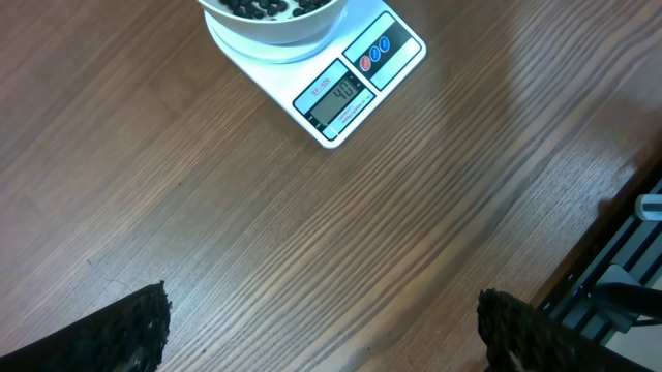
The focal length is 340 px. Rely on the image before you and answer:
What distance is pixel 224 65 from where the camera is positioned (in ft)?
1.136

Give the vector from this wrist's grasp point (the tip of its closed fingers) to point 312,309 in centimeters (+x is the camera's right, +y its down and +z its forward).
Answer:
(-1.8, 8.5, 23.0)

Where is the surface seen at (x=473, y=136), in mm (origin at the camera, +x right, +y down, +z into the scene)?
(145, -52, 346)

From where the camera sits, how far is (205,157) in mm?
337

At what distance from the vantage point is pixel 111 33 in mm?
347

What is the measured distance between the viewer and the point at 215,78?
34.5 centimetres

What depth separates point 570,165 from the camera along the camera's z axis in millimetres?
345

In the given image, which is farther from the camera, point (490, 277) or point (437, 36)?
point (437, 36)

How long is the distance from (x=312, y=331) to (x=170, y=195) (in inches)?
7.61

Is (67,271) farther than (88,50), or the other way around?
(88,50)

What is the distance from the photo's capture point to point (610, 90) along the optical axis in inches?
13.95

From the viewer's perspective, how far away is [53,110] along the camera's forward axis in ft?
1.110

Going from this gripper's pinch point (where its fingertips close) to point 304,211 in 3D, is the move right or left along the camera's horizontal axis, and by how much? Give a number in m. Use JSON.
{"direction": "left", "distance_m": 0.027}

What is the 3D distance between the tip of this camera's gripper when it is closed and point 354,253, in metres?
0.239

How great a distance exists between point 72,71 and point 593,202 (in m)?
0.553

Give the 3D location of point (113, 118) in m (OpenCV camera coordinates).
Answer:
(-0.223, -0.070, 0.339)

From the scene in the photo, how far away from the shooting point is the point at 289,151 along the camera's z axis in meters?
0.339

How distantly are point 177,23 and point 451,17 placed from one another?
0.955 ft

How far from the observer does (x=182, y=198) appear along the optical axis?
33.2cm

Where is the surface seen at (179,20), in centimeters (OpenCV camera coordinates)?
(-16.1, -17.6, 35.0)

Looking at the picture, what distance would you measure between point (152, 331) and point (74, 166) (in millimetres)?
329

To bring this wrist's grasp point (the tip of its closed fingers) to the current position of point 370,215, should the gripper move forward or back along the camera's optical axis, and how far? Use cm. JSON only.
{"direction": "forward", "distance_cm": 24.0}

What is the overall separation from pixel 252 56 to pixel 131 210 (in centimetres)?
19.2

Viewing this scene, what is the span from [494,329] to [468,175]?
0.270 m
